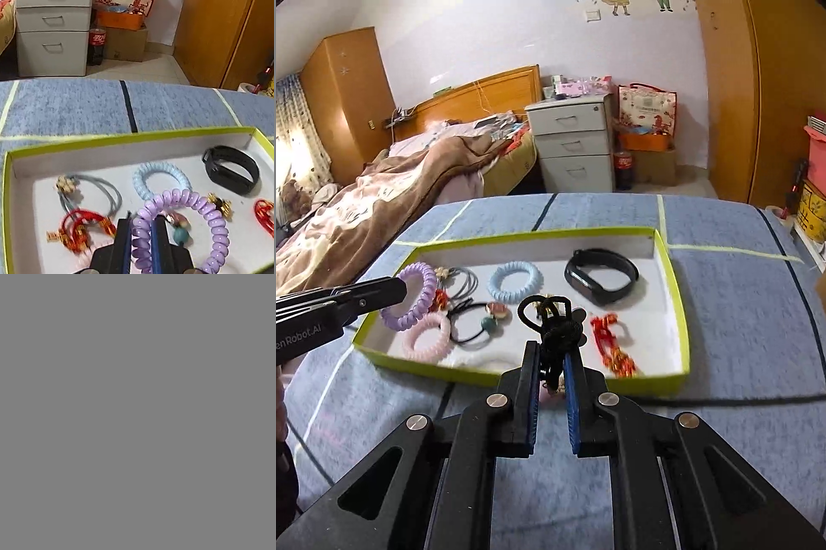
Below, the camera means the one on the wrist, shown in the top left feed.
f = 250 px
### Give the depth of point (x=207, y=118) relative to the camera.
13.2 in

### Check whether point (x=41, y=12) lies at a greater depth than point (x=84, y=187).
Yes

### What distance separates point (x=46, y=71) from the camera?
51.7 in

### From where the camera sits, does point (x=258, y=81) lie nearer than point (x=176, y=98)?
No

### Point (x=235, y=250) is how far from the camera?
7.6 in

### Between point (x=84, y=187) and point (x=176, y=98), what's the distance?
7.9 in

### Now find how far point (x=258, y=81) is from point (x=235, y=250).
43.1 in

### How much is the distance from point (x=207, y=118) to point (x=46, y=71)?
47.1 in

